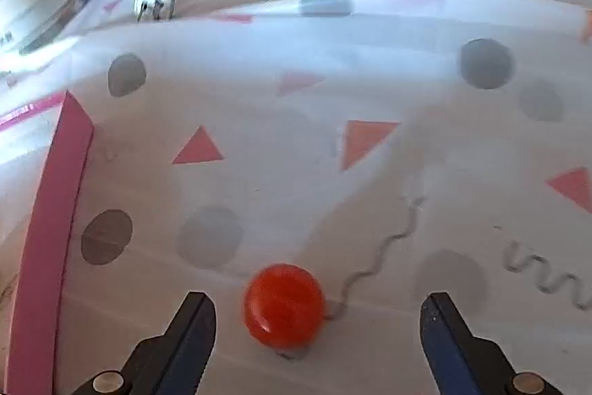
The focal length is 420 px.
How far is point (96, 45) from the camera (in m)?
0.249
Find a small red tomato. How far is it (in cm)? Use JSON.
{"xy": [285, 307], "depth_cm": 13.5}
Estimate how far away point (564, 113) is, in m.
0.189
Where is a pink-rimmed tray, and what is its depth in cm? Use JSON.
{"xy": [46, 244], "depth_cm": 16.4}
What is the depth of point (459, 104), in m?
0.202
